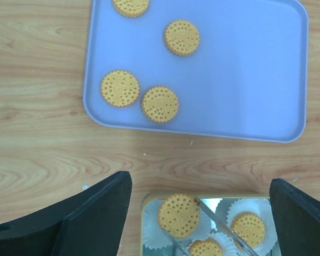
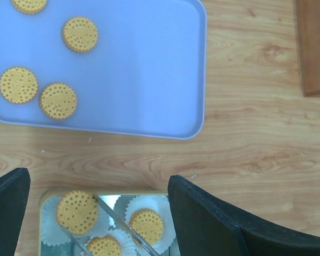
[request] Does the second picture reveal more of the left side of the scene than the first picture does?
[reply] no
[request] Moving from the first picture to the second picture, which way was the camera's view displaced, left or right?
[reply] right
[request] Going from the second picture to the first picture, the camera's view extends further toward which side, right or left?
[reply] left
